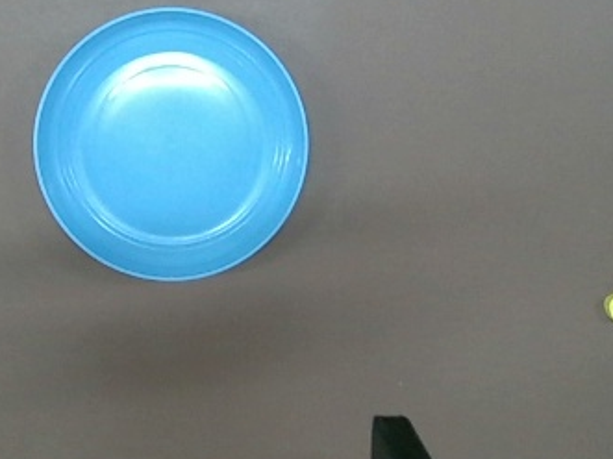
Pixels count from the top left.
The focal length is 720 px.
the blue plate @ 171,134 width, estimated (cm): 20
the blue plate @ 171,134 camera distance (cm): 53
